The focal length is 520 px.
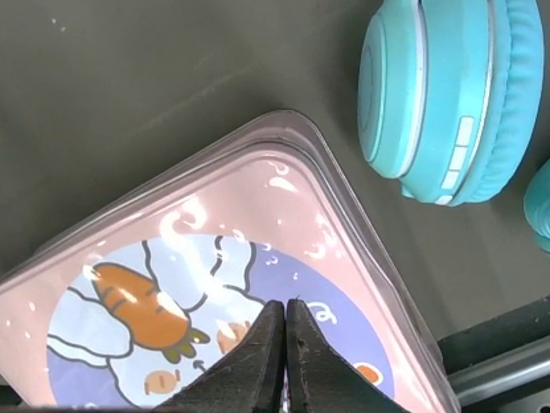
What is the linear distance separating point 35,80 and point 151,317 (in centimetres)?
13.1

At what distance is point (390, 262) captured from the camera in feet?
0.88

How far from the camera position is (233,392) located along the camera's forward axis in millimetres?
81

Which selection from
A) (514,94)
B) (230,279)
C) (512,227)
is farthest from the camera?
(512,227)

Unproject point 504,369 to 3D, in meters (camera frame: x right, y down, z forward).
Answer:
(0.136, 0.097, 0.295)

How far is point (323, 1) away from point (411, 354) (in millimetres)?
160

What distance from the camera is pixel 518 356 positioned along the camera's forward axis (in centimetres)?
29.6

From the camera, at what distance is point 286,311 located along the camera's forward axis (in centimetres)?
13.3

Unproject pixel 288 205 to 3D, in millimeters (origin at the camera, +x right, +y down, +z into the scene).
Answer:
(5, 0, 199)

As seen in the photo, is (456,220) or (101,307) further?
(456,220)

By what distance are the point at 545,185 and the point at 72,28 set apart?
22.9 cm

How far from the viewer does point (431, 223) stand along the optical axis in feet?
0.87

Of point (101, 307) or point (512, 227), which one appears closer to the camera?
point (101, 307)

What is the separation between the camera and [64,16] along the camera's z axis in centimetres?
24.9

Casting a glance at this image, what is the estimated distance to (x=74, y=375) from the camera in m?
0.24

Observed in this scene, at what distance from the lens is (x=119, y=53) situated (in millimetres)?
253

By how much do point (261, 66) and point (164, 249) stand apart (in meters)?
0.10

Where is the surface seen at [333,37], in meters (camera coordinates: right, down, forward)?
(0.027, -0.077, 0.241)

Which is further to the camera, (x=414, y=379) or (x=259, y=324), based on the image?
(x=414, y=379)

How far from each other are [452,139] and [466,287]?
12.7cm

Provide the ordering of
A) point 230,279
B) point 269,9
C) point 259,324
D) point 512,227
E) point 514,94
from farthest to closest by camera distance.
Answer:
point 512,227, point 269,9, point 230,279, point 514,94, point 259,324

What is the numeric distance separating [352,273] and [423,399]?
71 mm

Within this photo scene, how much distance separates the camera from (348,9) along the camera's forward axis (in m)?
0.24
